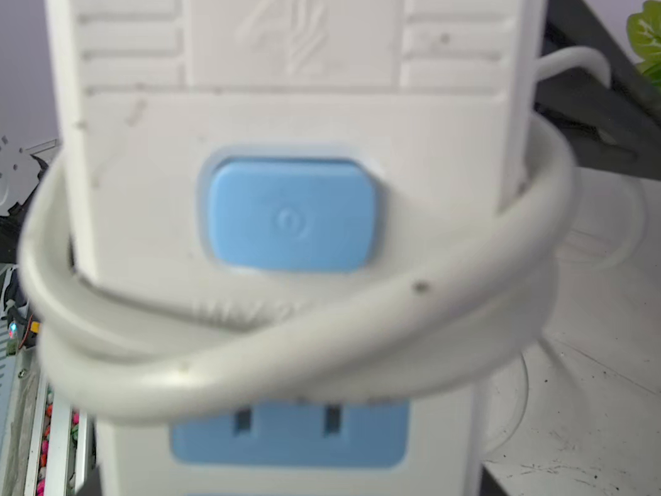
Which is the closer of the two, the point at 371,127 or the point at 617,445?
The point at 371,127.
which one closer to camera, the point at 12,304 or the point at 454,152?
The point at 454,152.
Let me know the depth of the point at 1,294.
Roughly 52.0 cm.
